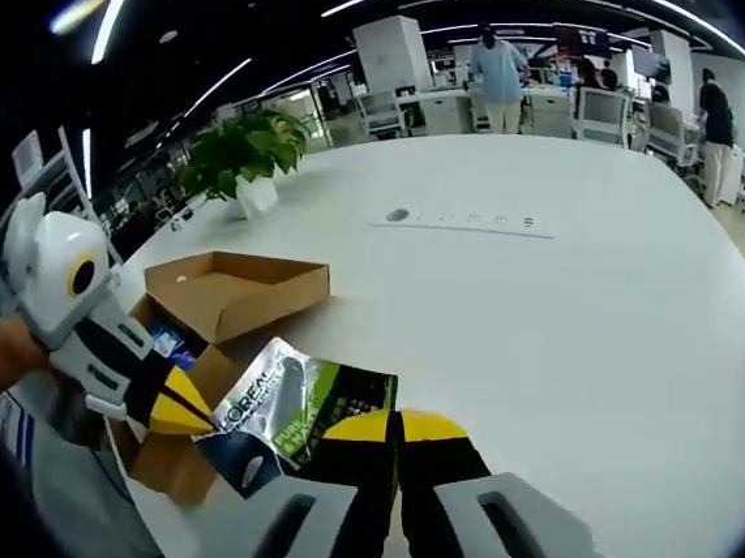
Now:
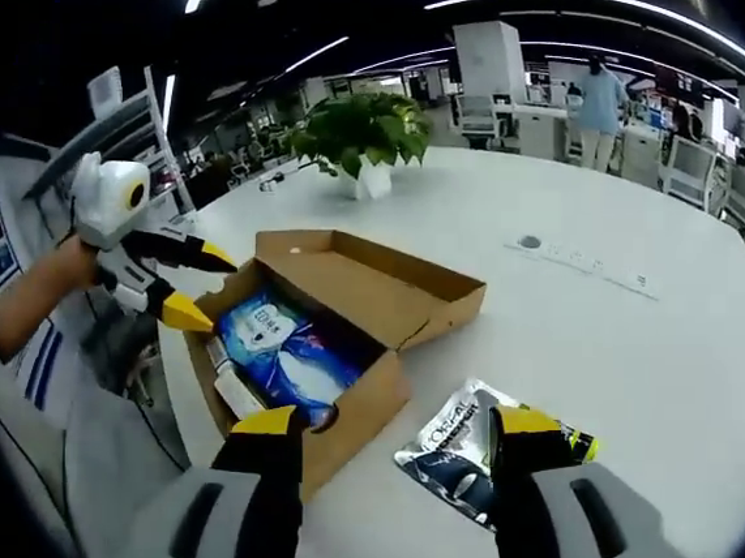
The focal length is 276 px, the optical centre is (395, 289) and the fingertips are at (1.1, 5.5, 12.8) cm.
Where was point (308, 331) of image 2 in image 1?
[182, 347]
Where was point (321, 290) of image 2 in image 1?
[184, 307]
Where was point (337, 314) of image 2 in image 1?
[186, 324]
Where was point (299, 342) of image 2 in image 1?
[176, 358]
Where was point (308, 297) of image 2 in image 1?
[174, 317]
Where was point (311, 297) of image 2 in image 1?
[174, 315]
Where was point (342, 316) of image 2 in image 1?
[188, 325]
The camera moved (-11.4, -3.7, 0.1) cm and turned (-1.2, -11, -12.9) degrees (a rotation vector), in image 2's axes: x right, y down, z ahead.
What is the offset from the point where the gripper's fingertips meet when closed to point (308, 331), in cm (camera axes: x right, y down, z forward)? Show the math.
Match in image 1: (182, 347)
Lens distortion: too large to triangulate
Depth ≈ 30.6 cm
Right of the camera ≈ -10.0 cm
Down from the camera ≈ 4.8 cm
Offset = (right, down, depth) - fingertips = (-10.0, 4.8, 30.6) - (1.1, 5.5, 12.8) = (-11.1, -0.7, 17.8) cm
Between the fingers? no
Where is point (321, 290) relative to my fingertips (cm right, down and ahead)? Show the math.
Match in image 1: (184, 307)
Lens distortion: too large to triangulate
Depth ≈ 30.1 cm
Right of the camera ≈ -8.2 cm
Down from the camera ≈ 0.0 cm
Offset = (right, down, depth) - fingertips = (-8.2, 0.0, 30.1) - (1.1, 5.5, 12.8) = (-9.3, -5.5, 17.3) cm
Between the fingers? no
